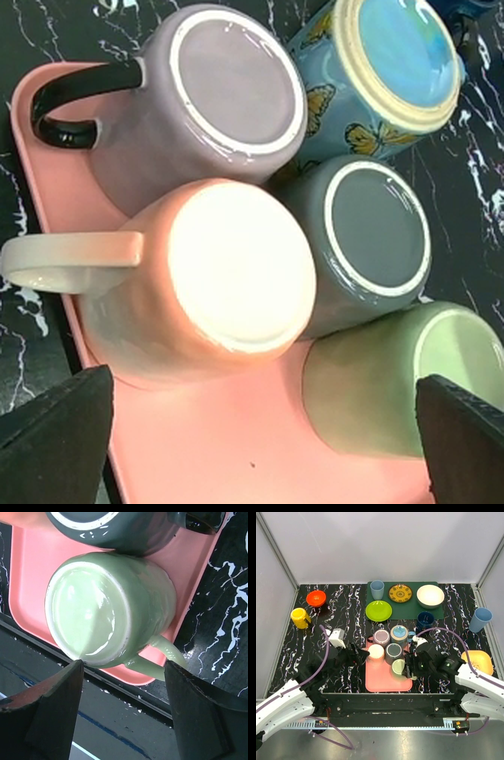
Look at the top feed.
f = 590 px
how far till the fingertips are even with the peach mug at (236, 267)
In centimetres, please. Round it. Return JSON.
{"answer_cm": 8}
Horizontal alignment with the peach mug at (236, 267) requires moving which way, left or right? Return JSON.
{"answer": "left"}
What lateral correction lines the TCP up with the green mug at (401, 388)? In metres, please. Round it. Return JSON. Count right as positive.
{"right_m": 0.06}
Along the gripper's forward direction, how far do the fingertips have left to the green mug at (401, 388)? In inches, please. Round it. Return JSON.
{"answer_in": 3}
